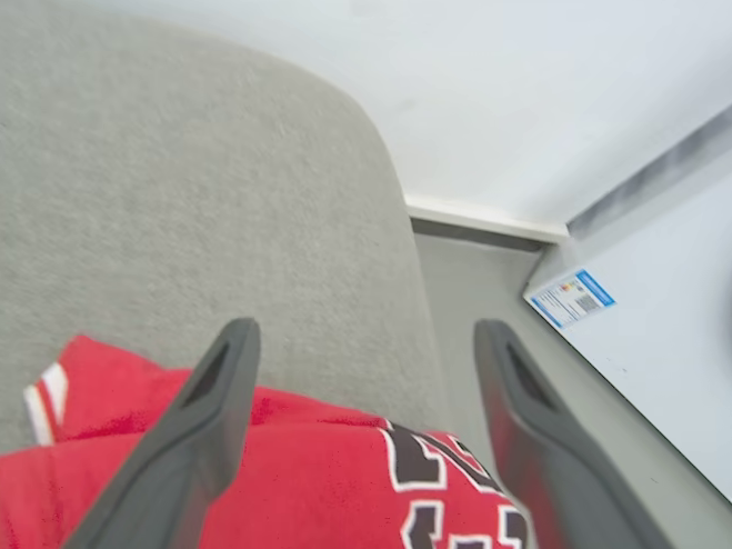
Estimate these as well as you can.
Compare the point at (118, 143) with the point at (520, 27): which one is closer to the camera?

the point at (118, 143)

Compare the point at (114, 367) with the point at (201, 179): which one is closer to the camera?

the point at (114, 367)

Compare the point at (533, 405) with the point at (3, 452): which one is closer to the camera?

the point at (533, 405)

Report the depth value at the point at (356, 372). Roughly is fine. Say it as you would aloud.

eleven inches

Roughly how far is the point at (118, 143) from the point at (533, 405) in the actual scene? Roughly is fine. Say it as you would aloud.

ten inches

